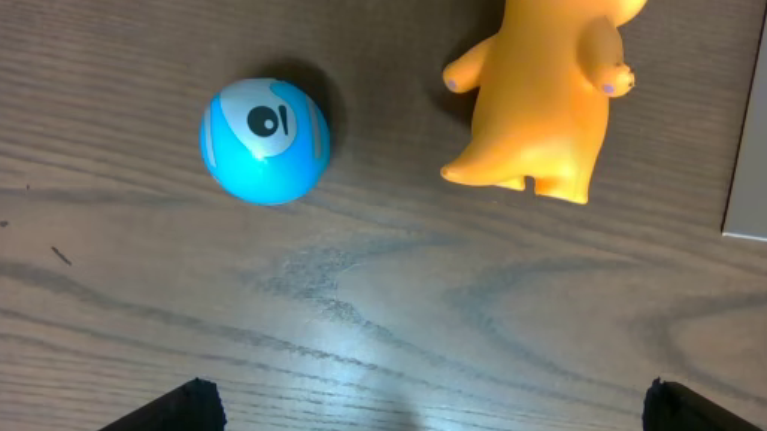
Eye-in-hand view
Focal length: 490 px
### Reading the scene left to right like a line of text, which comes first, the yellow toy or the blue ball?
the blue ball

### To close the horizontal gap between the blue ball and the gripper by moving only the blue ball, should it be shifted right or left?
right

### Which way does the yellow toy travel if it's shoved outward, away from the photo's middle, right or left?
right

